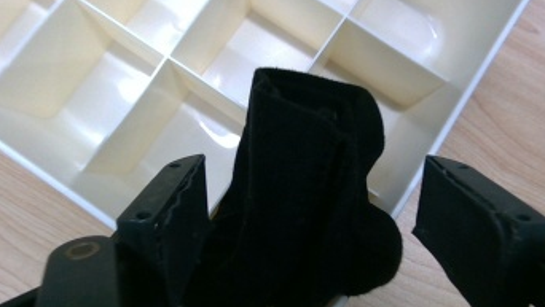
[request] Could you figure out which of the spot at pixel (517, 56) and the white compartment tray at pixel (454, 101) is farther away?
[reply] Of the spot at pixel (517, 56) and the white compartment tray at pixel (454, 101), the one farther from the camera is the spot at pixel (517, 56).
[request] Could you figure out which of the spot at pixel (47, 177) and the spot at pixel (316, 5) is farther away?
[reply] Of the spot at pixel (47, 177) and the spot at pixel (316, 5), the one farther from the camera is the spot at pixel (316, 5).
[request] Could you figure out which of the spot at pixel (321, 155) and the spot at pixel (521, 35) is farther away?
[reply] Of the spot at pixel (321, 155) and the spot at pixel (521, 35), the one farther from the camera is the spot at pixel (521, 35).
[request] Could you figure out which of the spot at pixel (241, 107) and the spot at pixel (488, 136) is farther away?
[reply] Of the spot at pixel (241, 107) and the spot at pixel (488, 136), the one farther from the camera is the spot at pixel (488, 136).
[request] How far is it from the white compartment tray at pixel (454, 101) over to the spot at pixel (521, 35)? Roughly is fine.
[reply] The direct distance between the white compartment tray at pixel (454, 101) and the spot at pixel (521, 35) works out to 131 millimetres.
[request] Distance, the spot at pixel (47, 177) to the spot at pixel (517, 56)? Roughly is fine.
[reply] The distance separating the spot at pixel (47, 177) and the spot at pixel (517, 56) is roughly 256 millimetres.
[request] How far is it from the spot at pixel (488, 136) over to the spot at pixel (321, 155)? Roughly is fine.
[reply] The Euclidean distance from the spot at pixel (488, 136) to the spot at pixel (321, 155) measures 170 millimetres.
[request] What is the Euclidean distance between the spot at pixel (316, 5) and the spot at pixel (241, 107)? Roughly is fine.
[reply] Measured point to point, the spot at pixel (316, 5) and the spot at pixel (241, 107) are 63 millimetres apart.
